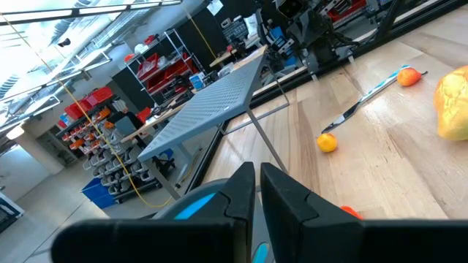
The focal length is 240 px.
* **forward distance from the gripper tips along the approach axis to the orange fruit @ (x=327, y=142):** 25.5 cm.
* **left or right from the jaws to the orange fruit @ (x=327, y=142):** Right.
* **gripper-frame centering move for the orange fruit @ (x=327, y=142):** Right 13.5 cm; down 8.7 cm.
